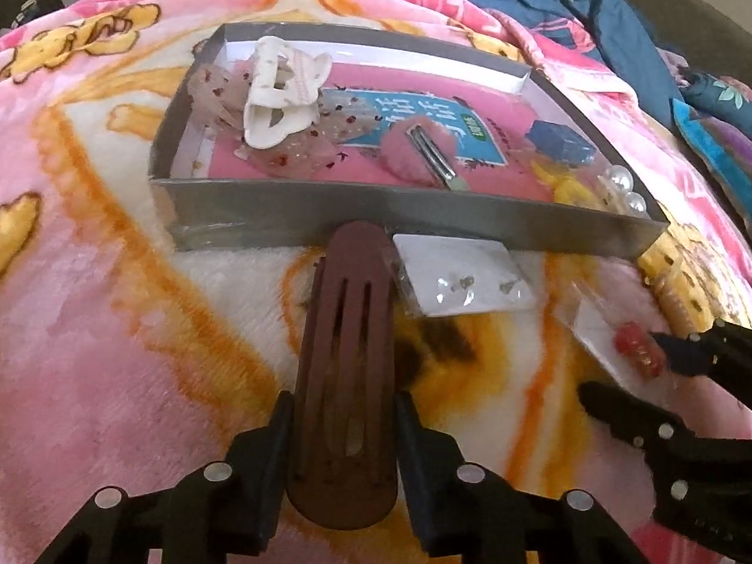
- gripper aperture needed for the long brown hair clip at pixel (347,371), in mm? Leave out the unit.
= 32
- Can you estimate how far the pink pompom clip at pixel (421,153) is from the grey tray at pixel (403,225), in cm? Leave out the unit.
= 4.8
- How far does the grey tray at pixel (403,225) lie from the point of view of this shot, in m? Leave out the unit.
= 0.151
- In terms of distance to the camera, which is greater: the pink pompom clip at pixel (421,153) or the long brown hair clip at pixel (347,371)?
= pink pompom clip
